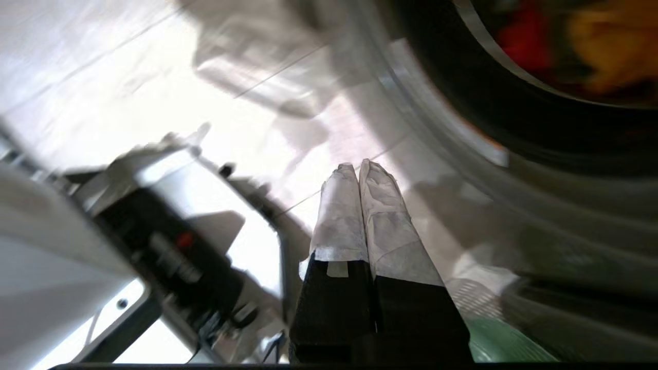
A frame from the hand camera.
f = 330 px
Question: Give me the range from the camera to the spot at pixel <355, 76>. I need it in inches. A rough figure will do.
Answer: approximately 32 in

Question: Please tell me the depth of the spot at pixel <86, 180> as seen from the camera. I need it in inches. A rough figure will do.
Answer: approximately 28 in

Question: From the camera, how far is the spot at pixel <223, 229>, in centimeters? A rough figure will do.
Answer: approximately 61 cm

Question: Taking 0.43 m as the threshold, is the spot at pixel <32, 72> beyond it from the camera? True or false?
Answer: true

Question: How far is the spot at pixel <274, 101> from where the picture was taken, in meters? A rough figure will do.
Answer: approximately 0.84 m

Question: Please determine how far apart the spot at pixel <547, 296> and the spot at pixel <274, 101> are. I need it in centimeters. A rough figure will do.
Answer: approximately 70 cm

